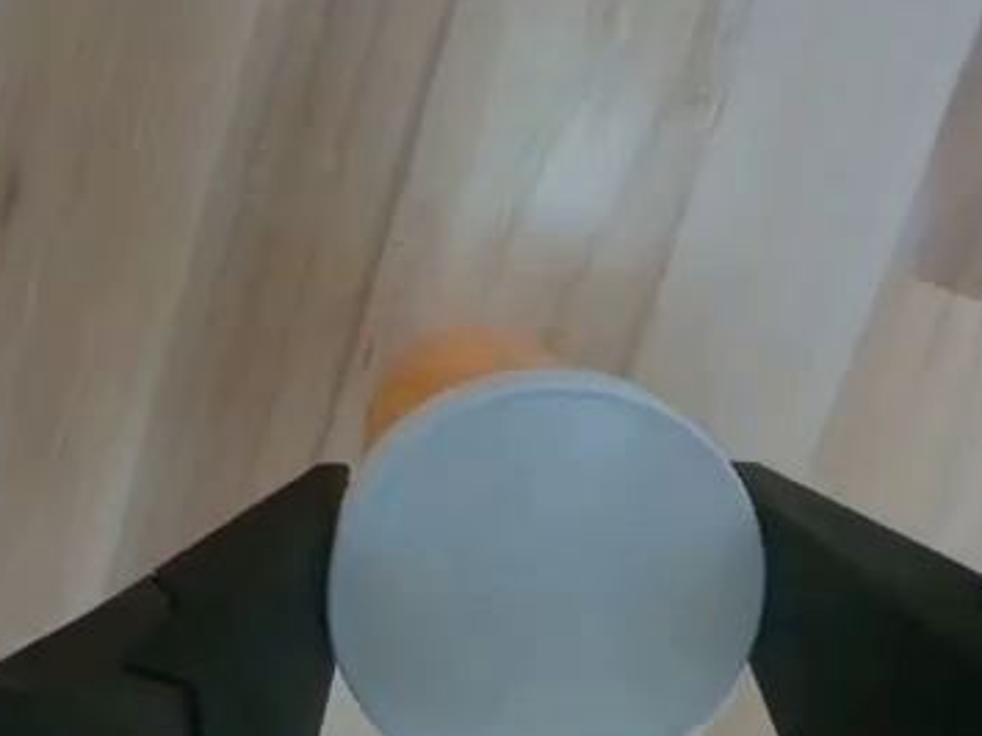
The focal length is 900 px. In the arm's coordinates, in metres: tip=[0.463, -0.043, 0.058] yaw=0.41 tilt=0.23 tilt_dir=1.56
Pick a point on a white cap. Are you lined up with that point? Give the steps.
White cap: at (543, 601)
Where the gripper would land: (535, 495)
Error right in the image ~ -0.002 m
Error up in the image ~ -0.006 m
Image right, in the arm's axes = (cos(yaw), sin(yaw)) = (cos(0.41), sin(0.41)) = (0.917, 0.399)
Image up, in the arm's axes = (-sin(yaw), cos(yaw)) = (-0.399, 0.917)
Move = error right * image right + error up * image up = -0.002 * (0.917, 0.399) + (-0.006) * (-0.399, 0.917) = (0.001, -0.006) m
Goal = tip + move = (0.463, -0.043) + (0.001, -0.006) = (0.464, -0.049) m
Length of the move = sqrt(0.001**2 + (-0.006)**2) = 0.006 m
Lined up (within 0.02 m)? 0.006 < 0.02, so yes
